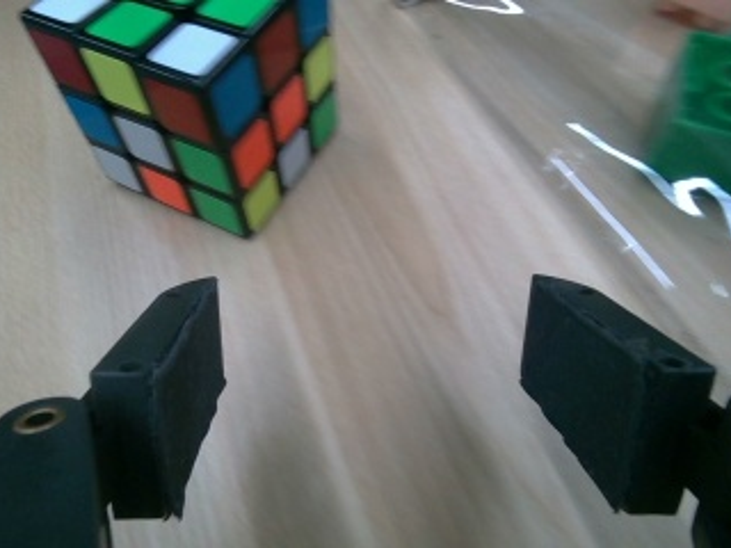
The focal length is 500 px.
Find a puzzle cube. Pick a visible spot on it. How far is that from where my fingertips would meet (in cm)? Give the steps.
Where the fingertips would meet: at (369, 303), depth ≈ 11.2 cm
Puzzle cube: at (195, 78), depth ≈ 10.6 cm
Ahead = object depth - fingertip depth = 10.6 - 11.2 = -0.6 cm
Right of the fingertips ≈ -3.8 cm
Down from the fingertips ≈ -4.8 cm
Total distance = sqrt(ahead^2 + right^2 + down^2) = sqrt((-0.6)^2 + (-3.8)^2 + (-4.8)^2) = 6.2 cm
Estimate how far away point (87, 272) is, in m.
0.146
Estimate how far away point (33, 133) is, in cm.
17.9
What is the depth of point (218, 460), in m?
0.116
